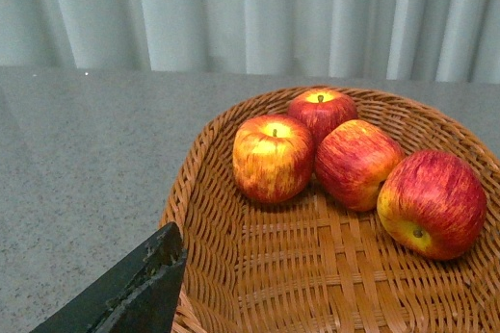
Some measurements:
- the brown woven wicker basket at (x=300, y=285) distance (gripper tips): 168 millimetres
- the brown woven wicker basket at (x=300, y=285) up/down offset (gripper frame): 137 millimetres down
